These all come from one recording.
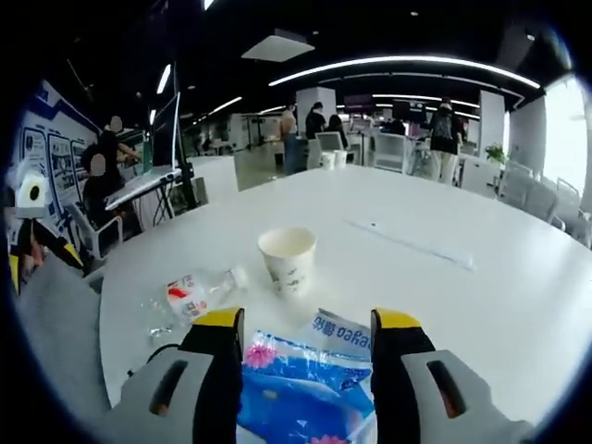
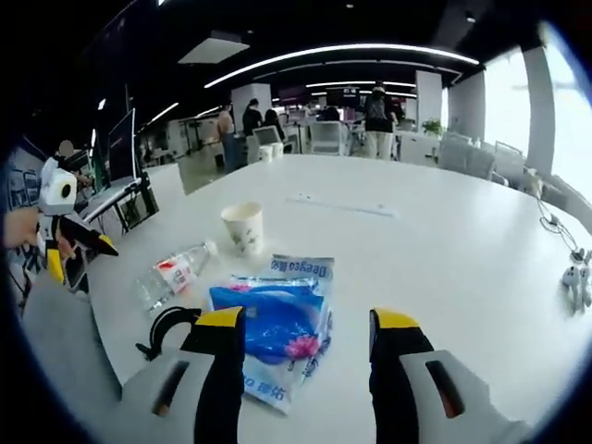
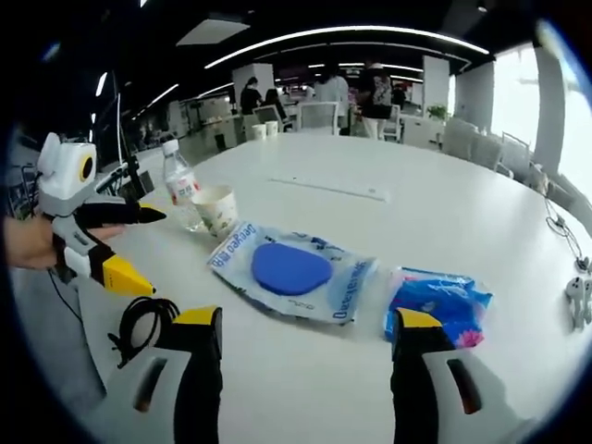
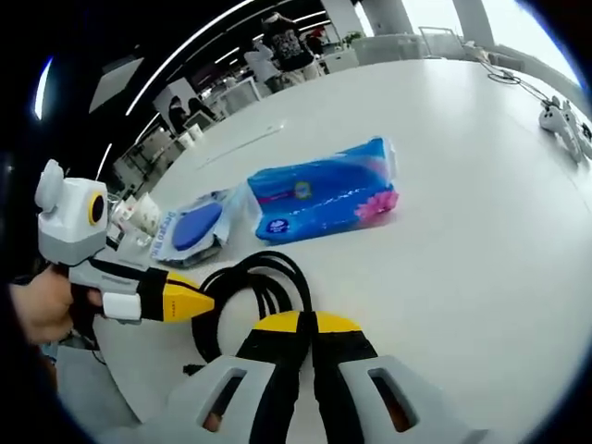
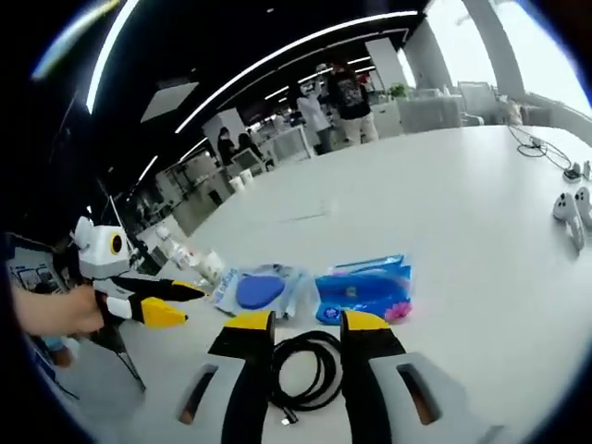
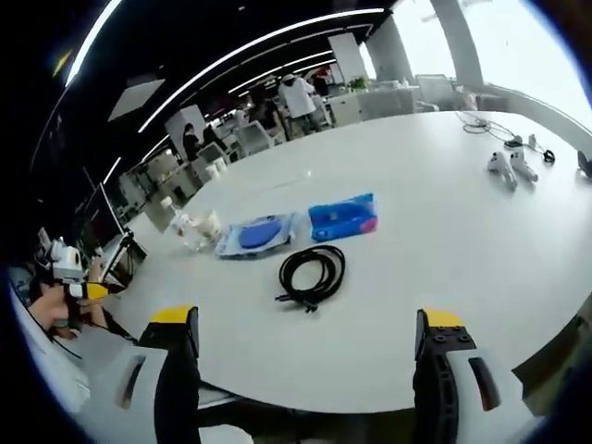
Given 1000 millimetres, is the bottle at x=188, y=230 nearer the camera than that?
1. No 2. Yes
2
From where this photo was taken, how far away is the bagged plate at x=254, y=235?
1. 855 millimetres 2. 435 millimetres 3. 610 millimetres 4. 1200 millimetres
2
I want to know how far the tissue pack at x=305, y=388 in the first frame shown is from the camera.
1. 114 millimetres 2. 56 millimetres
1
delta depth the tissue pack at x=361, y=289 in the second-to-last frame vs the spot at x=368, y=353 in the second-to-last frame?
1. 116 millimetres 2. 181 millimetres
2
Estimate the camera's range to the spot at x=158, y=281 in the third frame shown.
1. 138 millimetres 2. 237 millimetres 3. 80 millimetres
2
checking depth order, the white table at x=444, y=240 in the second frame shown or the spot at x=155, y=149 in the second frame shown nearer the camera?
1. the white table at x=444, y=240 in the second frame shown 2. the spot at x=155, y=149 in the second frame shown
1
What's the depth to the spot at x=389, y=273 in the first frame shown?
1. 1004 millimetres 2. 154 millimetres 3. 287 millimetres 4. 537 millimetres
3
